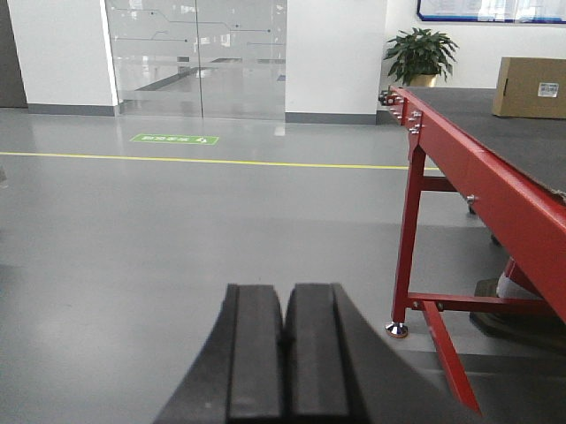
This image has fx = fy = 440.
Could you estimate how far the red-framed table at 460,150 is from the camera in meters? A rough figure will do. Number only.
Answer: 0.9
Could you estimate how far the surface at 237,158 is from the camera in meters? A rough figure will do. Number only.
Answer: 3.3
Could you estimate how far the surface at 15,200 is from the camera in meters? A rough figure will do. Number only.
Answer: 2.5
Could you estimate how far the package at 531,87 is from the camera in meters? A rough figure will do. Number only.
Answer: 1.2
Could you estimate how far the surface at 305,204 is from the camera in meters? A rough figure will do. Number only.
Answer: 2.5
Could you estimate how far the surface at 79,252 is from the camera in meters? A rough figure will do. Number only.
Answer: 1.9
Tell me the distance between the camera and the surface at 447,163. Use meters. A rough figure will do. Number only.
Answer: 1.0
